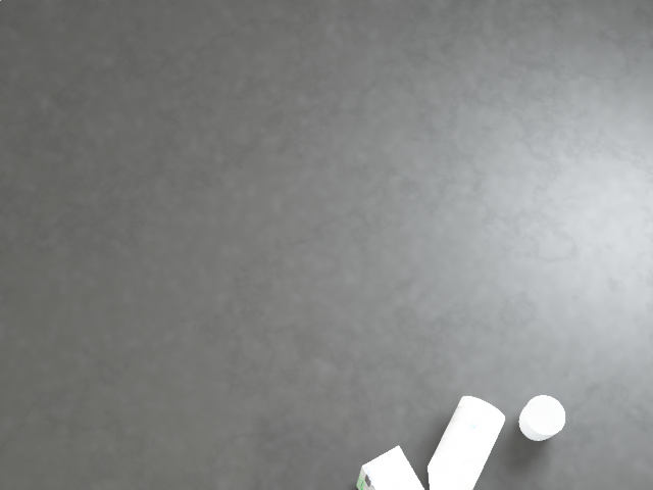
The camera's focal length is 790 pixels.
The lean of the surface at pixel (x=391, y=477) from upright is 90 degrees.
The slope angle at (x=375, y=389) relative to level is 0 degrees.
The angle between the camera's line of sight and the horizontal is 64 degrees.
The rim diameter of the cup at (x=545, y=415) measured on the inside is 4.7 centimetres.
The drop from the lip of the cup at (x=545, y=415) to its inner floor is 4.5 centimetres.
